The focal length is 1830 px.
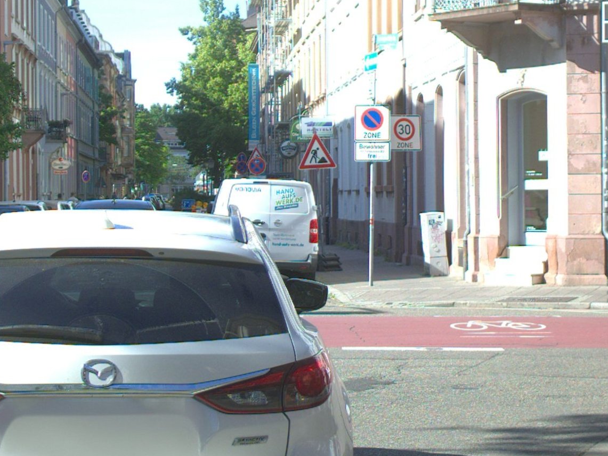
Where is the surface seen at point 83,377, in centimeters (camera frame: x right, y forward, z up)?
(-70, 578, -47)

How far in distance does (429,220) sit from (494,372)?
905 inches

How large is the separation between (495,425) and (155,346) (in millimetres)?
6309

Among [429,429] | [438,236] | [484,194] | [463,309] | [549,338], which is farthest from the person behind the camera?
[438,236]

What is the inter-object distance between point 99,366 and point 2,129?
37524 mm

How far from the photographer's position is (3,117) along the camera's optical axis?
139 ft

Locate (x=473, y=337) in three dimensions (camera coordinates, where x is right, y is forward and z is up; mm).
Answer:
(1688, 18287, -1084)

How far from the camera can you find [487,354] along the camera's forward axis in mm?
16691

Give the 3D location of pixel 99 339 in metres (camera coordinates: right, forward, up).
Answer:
(-0.65, 5.83, -0.35)

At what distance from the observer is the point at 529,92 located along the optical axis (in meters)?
28.9

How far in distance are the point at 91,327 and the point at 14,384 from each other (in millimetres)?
818

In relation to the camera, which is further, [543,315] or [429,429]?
[543,315]

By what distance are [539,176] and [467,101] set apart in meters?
3.83

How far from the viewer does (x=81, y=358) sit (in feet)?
19.1

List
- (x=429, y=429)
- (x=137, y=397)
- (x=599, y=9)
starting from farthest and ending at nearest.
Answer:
1. (x=599, y=9)
2. (x=429, y=429)
3. (x=137, y=397)

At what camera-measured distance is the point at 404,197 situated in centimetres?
4313

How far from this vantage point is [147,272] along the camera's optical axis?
20.3 ft

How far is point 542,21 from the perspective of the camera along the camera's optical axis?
27.5 metres

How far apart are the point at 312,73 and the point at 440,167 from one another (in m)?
38.7

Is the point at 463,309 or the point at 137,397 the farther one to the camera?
the point at 463,309

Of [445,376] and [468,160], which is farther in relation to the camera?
[468,160]

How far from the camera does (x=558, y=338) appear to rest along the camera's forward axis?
59.8 ft

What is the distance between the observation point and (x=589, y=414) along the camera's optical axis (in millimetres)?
12540
